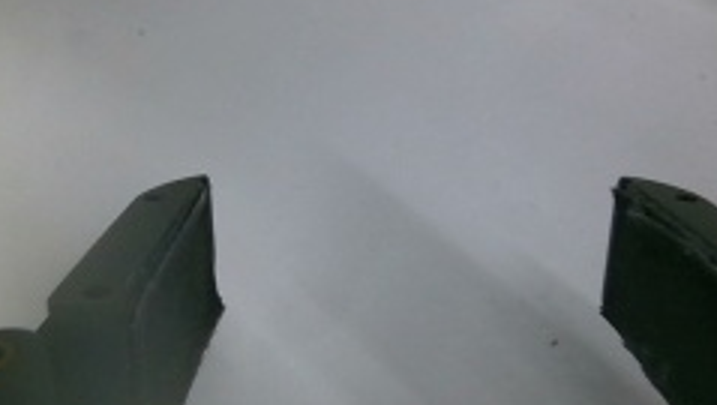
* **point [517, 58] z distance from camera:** 6.0 in
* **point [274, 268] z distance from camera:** 5.6 in
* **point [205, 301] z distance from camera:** 3.9 in
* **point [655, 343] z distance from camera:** 3.5 in
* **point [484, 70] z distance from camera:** 6.1 in
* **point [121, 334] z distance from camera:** 2.6 in
